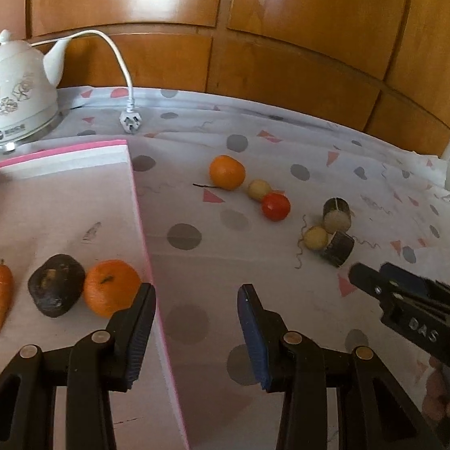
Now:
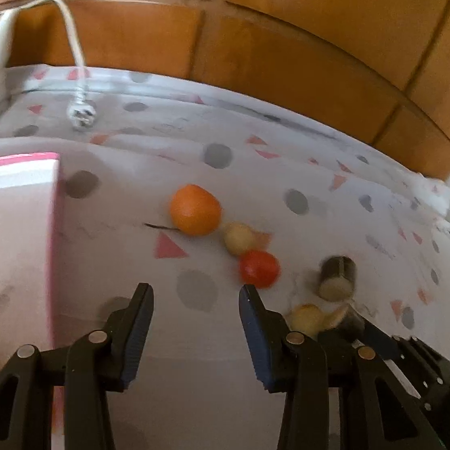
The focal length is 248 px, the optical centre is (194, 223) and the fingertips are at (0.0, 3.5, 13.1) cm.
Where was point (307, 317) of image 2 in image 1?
[314, 233]
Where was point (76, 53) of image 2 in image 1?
[125, 74]
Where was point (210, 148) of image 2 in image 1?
[231, 138]
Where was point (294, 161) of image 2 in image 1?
[296, 143]
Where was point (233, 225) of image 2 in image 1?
[255, 180]
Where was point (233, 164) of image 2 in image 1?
[249, 147]
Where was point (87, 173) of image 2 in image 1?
[144, 157]
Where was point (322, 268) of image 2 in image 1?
[324, 209]
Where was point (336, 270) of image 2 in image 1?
[333, 205]
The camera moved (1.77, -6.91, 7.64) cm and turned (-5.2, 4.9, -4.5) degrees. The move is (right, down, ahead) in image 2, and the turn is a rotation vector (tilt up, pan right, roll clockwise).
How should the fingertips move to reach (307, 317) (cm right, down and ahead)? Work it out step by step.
Same point in image 1: (314, 233)
Lens distortion: too large to triangulate
Estimated depth ~ 15.6 cm
Right of the camera ~ 8.1 cm
Down from the camera ~ 6.7 cm
Offset = (right, down, depth) - fingertips = (8.1, 6.7, 15.6) - (0.0, 3.5, 13.1) = (8.1, 3.2, 2.5) cm
Between the fingers? no
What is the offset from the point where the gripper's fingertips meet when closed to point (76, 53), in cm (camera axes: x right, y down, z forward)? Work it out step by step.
Same point in image 1: (125, 74)
Lens distortion: too large to triangulate
Estimated depth ~ 18.9 cm
Right of the camera ~ -12.2 cm
Down from the camera ~ -17.6 cm
Offset = (right, down, depth) - fingertips = (-12.2, -17.6, 18.9) - (0.0, 3.5, 13.1) = (-12.2, -21.1, 5.8) cm
Between the fingers? no
